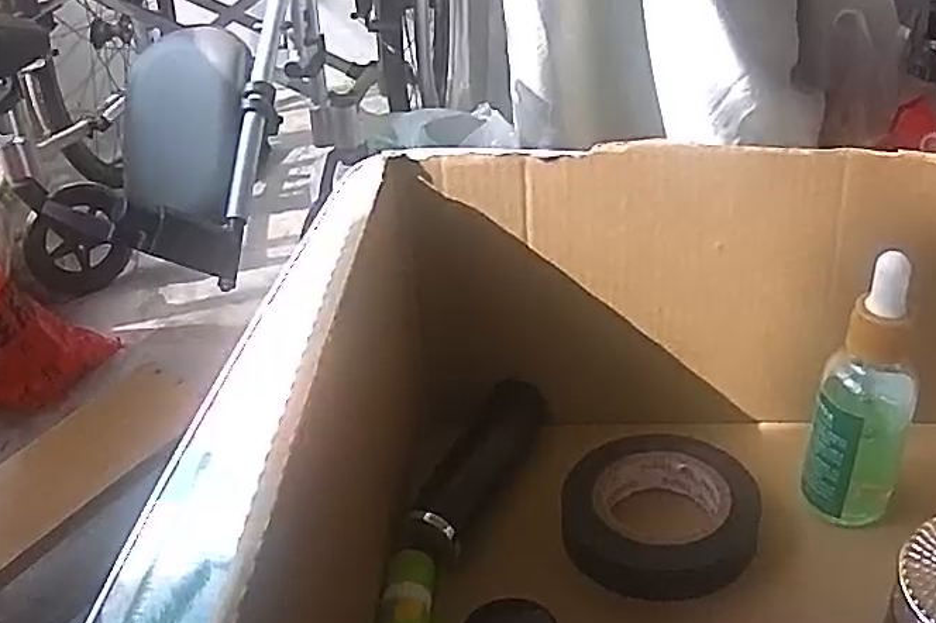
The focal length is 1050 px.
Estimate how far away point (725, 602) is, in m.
0.339
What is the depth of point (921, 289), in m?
0.371
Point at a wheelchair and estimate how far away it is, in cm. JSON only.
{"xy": [189, 119], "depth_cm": 102.1}
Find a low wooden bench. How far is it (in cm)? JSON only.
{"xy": [54, 491], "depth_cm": 85.4}
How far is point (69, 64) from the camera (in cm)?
153.7
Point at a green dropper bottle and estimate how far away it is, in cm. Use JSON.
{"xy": [864, 413], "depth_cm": 33.3}
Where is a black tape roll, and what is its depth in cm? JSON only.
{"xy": [663, 515], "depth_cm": 35.9}
